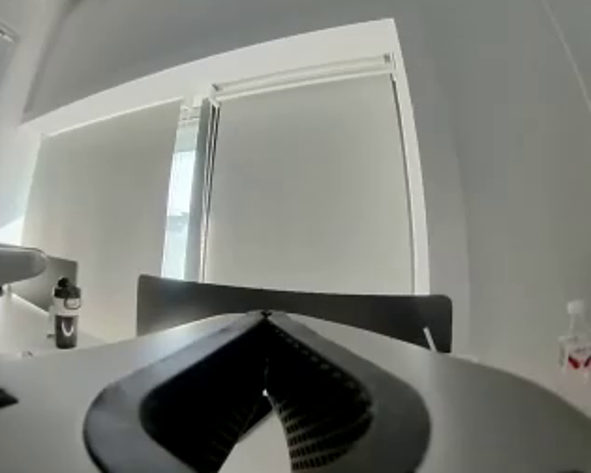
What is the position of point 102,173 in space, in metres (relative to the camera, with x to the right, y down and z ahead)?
(-0.910, -0.262, 1.136)

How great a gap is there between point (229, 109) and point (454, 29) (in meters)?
0.850

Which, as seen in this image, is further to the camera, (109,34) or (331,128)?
(109,34)

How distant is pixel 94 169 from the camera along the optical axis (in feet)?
3.785

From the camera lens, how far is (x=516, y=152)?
606 millimetres

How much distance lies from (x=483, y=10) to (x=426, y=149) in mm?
544

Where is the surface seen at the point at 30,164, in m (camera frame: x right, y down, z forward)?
(-1.705, -0.378, 1.347)

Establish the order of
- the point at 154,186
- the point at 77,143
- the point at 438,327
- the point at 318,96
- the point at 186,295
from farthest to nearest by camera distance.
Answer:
1. the point at 77,143
2. the point at 154,186
3. the point at 318,96
4. the point at 186,295
5. the point at 438,327

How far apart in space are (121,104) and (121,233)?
61.3 cm

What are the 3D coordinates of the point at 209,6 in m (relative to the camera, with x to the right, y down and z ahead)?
(-0.349, -0.936, 0.885)

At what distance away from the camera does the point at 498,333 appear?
606 millimetres

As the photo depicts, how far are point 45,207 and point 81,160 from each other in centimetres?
39.0

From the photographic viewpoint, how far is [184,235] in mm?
1018

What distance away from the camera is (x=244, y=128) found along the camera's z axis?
0.997m

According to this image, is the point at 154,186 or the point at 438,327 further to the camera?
the point at 154,186

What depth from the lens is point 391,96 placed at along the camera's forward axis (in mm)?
859

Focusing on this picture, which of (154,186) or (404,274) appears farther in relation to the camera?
(154,186)

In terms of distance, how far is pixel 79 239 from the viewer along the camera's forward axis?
1.145m

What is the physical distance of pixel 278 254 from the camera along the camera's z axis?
93.1cm

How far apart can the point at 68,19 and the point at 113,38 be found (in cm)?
89.4

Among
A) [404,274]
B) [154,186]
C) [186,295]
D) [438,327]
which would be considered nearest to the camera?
[438,327]

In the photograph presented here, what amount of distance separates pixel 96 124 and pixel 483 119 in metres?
1.659

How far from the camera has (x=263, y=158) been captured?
3.176ft
